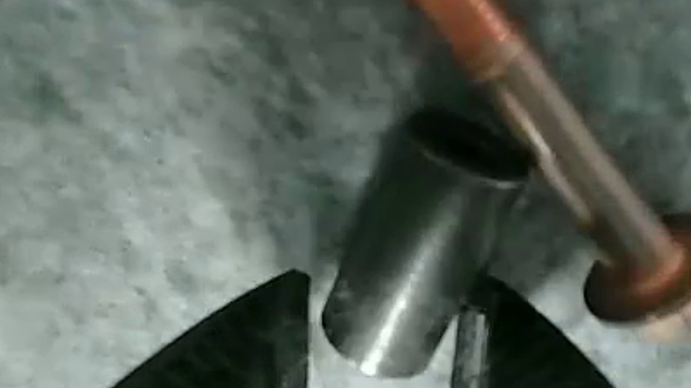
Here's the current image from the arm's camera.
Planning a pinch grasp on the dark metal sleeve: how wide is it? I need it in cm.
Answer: 2.0 cm
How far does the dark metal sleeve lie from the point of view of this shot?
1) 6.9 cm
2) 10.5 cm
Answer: 2
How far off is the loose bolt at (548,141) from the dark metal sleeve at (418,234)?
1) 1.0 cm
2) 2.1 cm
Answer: 2
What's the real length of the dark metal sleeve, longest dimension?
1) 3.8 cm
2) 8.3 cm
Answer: 1
